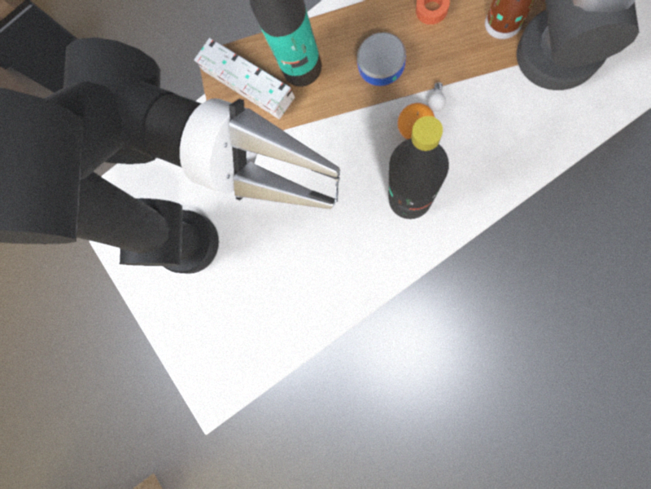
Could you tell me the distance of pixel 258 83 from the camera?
71.5 centimetres

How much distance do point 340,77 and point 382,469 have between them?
1404 millimetres

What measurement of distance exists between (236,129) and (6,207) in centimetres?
17.2

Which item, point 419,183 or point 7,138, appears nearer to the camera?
point 7,138

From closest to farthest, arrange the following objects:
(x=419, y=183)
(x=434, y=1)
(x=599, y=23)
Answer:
(x=419, y=183), (x=599, y=23), (x=434, y=1)

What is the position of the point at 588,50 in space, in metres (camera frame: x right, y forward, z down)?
(0.383, 0.576, -0.281)

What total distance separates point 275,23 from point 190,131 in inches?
12.37

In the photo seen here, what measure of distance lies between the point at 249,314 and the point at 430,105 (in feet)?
1.590

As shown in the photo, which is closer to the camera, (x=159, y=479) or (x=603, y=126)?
(x=603, y=126)

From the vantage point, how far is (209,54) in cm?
73.7

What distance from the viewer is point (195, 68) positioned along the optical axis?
1811 mm

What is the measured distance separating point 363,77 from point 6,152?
58.5 cm

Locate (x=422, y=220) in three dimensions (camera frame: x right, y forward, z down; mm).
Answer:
(168, 685, -42)

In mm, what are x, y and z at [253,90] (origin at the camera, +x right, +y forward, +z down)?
(-130, 715, -277)

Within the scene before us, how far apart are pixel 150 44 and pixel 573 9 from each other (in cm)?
186.1

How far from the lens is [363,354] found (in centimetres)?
155.8

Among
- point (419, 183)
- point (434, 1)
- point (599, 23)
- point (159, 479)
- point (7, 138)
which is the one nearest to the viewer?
point (7, 138)

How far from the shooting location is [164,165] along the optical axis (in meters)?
0.772

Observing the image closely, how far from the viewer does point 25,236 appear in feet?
0.955

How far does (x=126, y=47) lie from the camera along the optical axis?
0.387m

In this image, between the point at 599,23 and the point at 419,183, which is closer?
the point at 419,183

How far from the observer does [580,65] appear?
2.016ft

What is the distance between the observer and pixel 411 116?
0.650 metres
